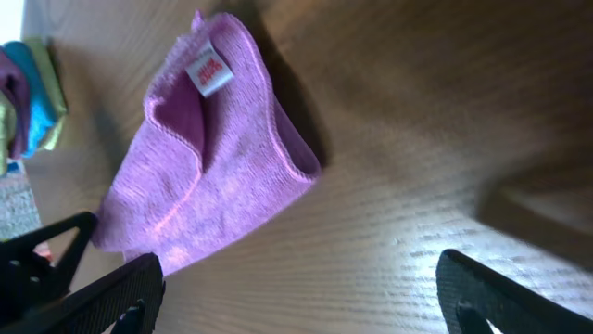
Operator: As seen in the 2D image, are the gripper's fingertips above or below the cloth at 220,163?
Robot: In the 2D image, the gripper's fingertips are below the cloth at 220,163.
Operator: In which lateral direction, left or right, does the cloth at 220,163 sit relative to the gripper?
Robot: Measured against the claw, the cloth at 220,163 lies left.
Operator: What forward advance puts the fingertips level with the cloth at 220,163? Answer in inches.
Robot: Measured along the approach axis, the fingertips are short of the cloth at 220,163 by 3.5 in.
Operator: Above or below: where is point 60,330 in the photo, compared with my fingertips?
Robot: In the photo, point 60,330 is below the fingertips.
